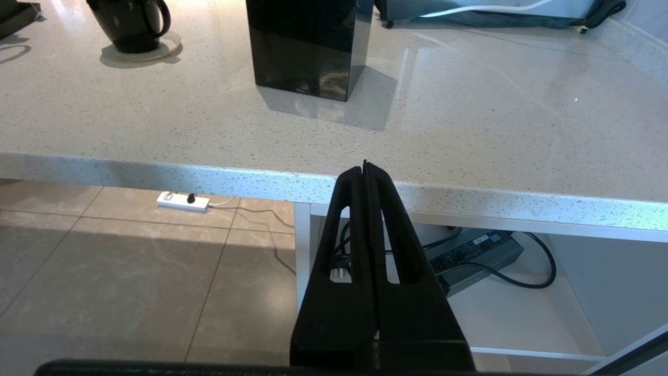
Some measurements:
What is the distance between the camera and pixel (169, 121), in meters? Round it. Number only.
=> 0.38
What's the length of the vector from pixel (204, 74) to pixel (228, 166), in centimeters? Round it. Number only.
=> 19
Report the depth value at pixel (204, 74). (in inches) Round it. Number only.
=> 18
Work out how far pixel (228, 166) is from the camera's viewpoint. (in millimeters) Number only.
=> 335
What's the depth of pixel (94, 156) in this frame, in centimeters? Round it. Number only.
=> 34
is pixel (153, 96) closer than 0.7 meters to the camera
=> Yes.
